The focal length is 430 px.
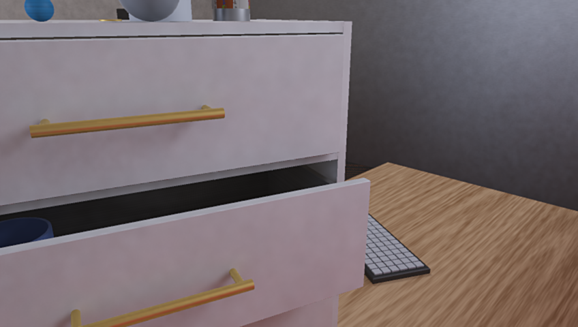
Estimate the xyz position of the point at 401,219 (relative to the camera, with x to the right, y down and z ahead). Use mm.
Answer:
(293, 144, 1116)

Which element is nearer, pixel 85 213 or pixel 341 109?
pixel 341 109

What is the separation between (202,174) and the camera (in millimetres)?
474

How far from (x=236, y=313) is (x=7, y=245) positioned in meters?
0.283

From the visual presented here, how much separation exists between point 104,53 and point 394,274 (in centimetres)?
67.6

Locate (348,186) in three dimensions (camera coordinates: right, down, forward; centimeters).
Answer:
(6.7, 2.6, 48.6)

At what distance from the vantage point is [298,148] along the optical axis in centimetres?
52.0

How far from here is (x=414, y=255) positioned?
92.1cm

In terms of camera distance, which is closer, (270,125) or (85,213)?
(270,125)

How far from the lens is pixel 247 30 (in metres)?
0.461

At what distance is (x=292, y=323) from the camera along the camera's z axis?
1.968ft

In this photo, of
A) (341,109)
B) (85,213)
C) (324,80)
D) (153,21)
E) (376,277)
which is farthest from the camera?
(376,277)

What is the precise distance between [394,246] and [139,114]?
68.7 centimetres

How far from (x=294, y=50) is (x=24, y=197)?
0.308 meters

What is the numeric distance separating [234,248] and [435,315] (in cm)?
48.1

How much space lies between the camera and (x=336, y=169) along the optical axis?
0.573 m

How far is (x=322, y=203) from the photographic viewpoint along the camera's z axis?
47.6cm

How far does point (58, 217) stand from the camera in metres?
0.612

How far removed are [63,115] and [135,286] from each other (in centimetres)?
17.2

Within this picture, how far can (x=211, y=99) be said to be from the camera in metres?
0.453

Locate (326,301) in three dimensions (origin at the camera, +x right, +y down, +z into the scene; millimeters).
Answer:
(54, 199, 618)

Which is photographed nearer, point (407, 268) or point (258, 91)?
point (258, 91)

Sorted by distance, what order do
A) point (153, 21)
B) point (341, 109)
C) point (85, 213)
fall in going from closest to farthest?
point (153, 21)
point (341, 109)
point (85, 213)
